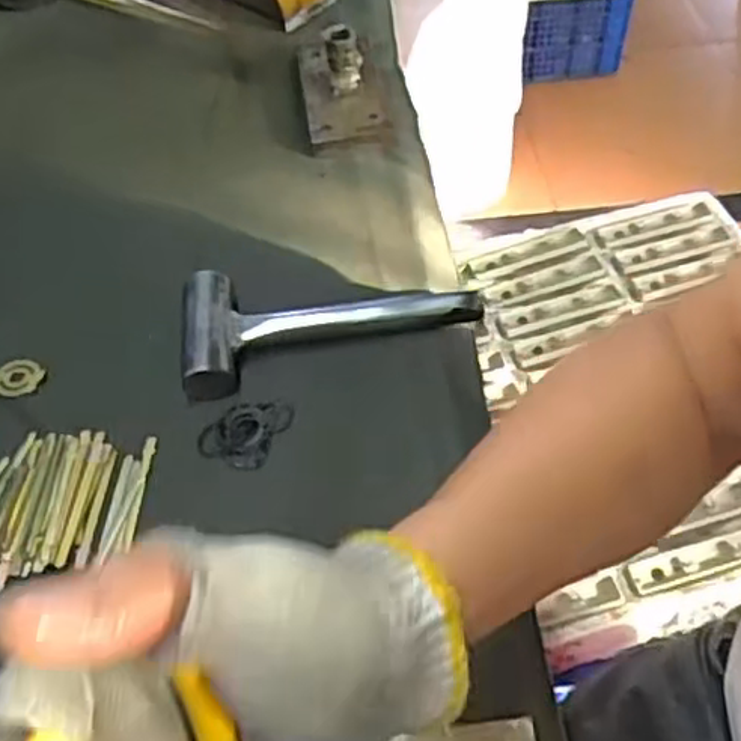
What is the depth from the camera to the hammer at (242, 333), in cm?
54.5
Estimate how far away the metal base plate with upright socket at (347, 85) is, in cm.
68.2
